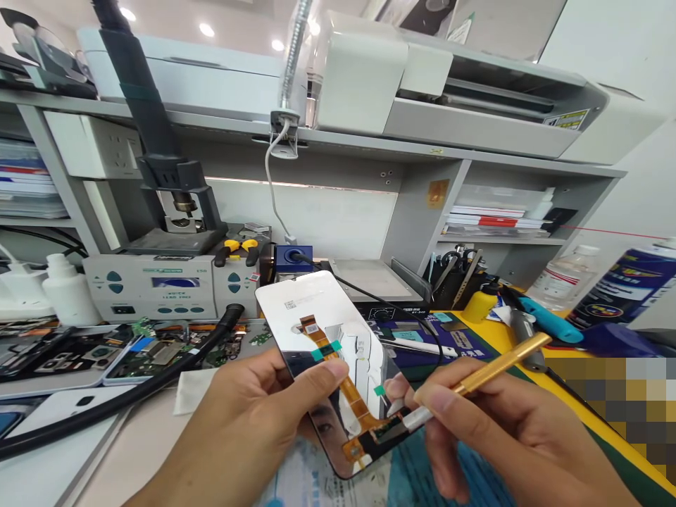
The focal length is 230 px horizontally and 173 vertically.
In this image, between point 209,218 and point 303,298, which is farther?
point 209,218

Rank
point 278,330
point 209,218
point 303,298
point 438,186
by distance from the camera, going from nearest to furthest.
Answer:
1. point 278,330
2. point 303,298
3. point 209,218
4. point 438,186

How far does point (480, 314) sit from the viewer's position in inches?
15.40

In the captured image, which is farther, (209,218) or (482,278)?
(482,278)

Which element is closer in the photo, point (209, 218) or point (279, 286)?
point (279, 286)

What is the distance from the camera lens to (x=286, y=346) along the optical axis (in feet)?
0.543

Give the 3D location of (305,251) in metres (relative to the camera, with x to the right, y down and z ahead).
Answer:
(-0.062, -0.004, 0.424)

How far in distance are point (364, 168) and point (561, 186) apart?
0.420 metres

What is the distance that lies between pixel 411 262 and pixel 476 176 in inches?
11.08

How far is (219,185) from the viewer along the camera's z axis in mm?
465

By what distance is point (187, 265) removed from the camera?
0.270m

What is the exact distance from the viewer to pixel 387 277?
430 millimetres

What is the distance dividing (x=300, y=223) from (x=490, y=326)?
0.468 metres

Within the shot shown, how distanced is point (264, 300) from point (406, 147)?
12.52 inches

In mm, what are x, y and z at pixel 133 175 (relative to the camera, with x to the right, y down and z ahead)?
(-284, -144, 306)

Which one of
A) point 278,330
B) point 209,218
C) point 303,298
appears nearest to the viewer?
point 278,330

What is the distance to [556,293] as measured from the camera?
1.504 feet

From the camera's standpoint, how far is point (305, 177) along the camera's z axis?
46.8 centimetres

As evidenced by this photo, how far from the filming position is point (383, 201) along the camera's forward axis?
0.543 meters

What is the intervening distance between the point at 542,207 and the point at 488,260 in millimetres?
207

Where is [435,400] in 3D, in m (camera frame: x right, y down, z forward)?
(0.056, 0.113, 0.132)

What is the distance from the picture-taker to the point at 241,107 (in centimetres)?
26.4

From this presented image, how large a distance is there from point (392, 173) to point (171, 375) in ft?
1.837
